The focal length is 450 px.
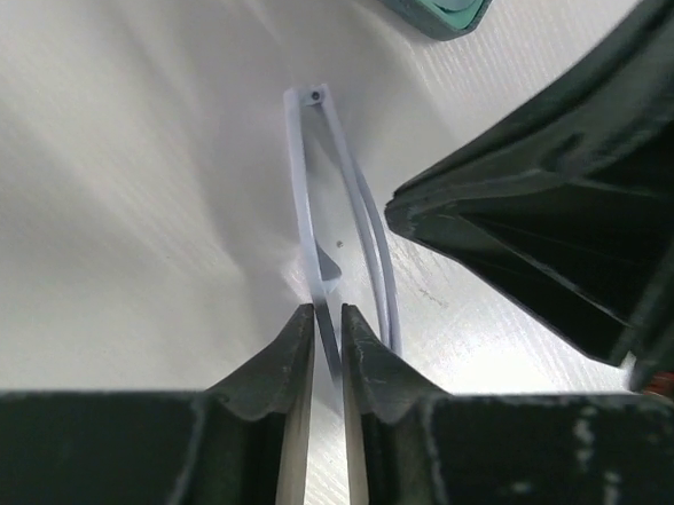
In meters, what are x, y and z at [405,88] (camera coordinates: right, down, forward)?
(0.026, -0.062, 0.172)

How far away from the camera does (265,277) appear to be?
16.9 cm

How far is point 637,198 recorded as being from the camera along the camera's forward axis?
83mm

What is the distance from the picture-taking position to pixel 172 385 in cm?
16.6

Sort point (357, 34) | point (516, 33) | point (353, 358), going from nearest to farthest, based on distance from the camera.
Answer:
point (353, 358), point (357, 34), point (516, 33)

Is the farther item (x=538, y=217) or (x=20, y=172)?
(x=20, y=172)

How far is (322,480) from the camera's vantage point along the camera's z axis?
0.198m

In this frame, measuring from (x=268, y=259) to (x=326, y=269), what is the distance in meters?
0.023

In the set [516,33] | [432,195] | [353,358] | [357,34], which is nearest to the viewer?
[353,358]

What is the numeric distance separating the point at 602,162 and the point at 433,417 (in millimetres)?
65

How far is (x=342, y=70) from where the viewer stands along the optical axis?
0.162 metres

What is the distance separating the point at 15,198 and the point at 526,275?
0.155 metres

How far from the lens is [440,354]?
0.205 metres

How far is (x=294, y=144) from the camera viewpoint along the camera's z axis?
0.532ft

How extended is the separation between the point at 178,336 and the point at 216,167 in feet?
0.205

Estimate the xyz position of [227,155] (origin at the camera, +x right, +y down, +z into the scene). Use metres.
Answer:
(-0.038, -0.034, 0.155)

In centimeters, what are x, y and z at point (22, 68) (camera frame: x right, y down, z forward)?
(-9.3, -5.4, 13.1)

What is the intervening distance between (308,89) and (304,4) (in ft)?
0.091

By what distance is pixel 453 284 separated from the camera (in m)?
0.198

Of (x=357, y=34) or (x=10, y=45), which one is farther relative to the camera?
(x=357, y=34)

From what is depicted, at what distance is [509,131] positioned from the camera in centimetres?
11.0

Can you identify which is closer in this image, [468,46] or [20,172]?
[20,172]

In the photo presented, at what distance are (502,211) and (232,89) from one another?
9.7 centimetres
